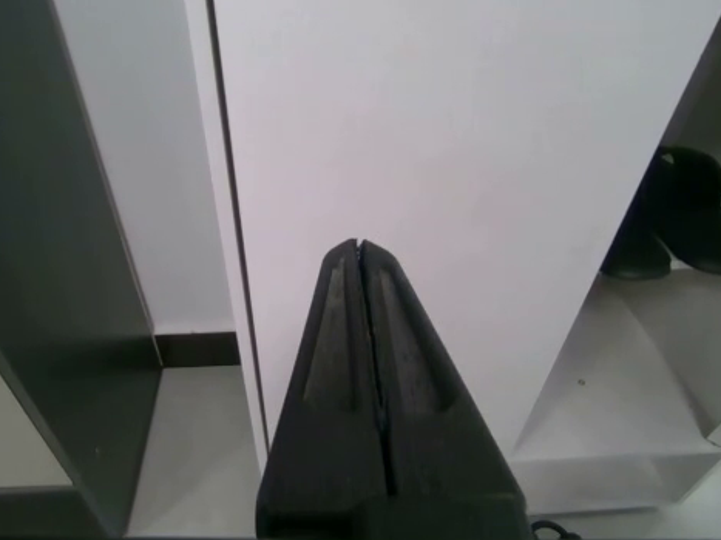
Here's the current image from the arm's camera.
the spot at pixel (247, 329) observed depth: 0.330 m
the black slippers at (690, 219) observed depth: 0.452 m
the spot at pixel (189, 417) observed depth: 0.654 m
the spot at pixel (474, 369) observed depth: 0.389 m
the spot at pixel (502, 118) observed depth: 0.258 m
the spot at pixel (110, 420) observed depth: 0.512 m
